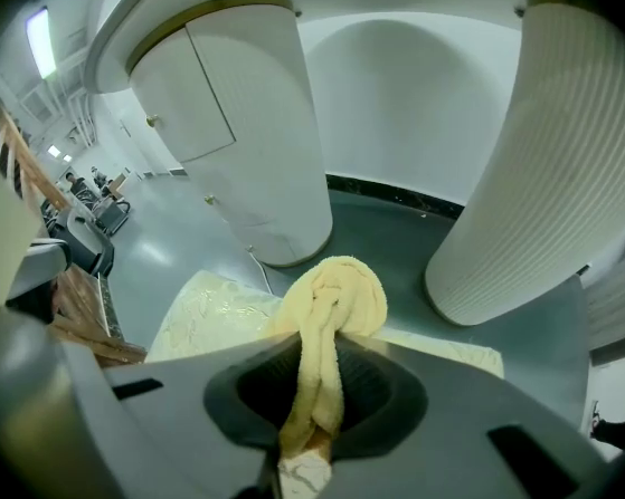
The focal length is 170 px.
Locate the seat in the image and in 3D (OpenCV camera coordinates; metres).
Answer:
[212, 309], at (-0.094, 0.056, 0.142)

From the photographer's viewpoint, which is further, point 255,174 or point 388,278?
point 388,278

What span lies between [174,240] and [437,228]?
4.976 feet

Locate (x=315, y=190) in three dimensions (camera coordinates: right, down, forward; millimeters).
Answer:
(9, -174, 480)

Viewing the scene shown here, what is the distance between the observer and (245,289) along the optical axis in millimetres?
157

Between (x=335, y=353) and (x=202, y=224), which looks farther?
(x=202, y=224)

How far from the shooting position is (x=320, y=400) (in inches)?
3.33

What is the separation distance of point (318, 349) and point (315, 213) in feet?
1.562

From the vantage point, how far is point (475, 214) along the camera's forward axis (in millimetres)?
265

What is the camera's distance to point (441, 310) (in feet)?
1.400

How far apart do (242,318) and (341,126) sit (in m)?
0.748

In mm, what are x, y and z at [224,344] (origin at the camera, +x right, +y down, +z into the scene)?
(-75, 79, 122)

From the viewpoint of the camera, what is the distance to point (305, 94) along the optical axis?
0.300 meters

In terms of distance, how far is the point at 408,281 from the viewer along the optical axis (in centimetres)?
54.3

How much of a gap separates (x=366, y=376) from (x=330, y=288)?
5.2 cm

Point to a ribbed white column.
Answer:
(541, 168)

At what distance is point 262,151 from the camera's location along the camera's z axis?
0.306 m

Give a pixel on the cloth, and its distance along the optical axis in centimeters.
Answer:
(335, 291), 9.9 centimeters

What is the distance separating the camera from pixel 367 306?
0.099 meters

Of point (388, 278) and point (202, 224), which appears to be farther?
point (202, 224)
